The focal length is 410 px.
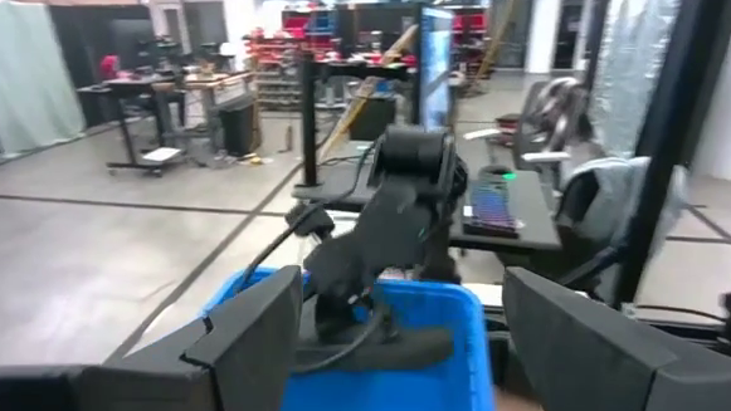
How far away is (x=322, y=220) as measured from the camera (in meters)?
0.506

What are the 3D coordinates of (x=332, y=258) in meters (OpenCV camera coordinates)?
(-0.032, 0.052, 0.403)

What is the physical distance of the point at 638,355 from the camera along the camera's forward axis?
6.1 cm

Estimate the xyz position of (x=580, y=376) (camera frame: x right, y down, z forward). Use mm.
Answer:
(39, 31, 73)

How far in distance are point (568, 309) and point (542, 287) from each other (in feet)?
0.037

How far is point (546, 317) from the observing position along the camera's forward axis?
0.084 meters

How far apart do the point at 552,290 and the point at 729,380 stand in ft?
0.127

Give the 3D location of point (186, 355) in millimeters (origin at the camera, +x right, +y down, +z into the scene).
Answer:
(-27, 22, 60)

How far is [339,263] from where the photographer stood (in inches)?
15.74

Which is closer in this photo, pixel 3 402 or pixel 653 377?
pixel 3 402

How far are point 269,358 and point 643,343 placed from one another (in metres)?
0.066

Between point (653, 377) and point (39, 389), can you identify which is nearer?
point (39, 389)

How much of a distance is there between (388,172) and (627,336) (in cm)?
37.6

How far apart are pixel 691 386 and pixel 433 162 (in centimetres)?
38.0

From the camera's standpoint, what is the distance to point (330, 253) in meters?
0.406

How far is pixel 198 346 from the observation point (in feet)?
0.206

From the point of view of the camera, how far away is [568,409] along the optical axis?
7.7 centimetres

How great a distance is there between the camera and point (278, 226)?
10.794 ft

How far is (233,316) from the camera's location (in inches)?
2.91

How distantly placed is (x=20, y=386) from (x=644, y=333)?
3.31 inches
